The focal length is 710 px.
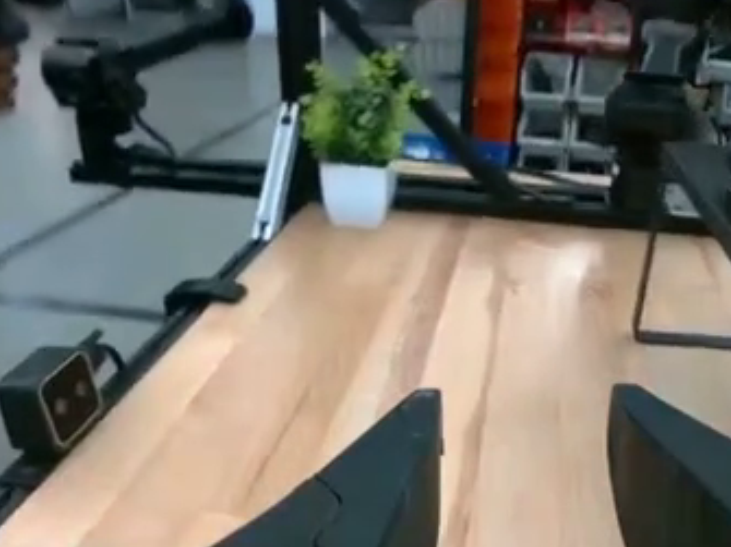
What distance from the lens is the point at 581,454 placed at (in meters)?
0.404

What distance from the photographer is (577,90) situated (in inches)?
87.21

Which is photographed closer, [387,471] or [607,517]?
[387,471]

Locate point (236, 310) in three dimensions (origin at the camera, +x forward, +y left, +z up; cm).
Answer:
(56.9, 9.8, -2.9)

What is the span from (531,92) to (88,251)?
5.486 ft

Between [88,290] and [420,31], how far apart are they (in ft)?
4.993

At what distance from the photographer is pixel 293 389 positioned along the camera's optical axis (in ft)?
1.548

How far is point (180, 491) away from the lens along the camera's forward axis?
1.276 ft

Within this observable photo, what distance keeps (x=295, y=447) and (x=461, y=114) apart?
2.431 meters

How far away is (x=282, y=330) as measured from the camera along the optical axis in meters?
0.540

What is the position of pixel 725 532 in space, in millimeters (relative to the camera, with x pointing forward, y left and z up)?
(64, -35, -25)

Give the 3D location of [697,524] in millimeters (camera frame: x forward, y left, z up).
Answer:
(69, -35, -26)

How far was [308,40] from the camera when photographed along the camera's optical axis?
71.6 centimetres

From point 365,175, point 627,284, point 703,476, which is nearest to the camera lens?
point 703,476

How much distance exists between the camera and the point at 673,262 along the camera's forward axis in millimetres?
633

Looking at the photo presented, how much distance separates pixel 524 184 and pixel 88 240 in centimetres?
234.8

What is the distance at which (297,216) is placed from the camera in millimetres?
742

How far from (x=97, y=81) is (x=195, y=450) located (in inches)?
21.12

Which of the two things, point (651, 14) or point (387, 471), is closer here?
point (387, 471)

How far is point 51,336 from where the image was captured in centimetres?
216.3

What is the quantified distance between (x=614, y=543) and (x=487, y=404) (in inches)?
5.09

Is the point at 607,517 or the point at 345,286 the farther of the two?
the point at 345,286

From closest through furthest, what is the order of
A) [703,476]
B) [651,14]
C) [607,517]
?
[703,476] → [607,517] → [651,14]
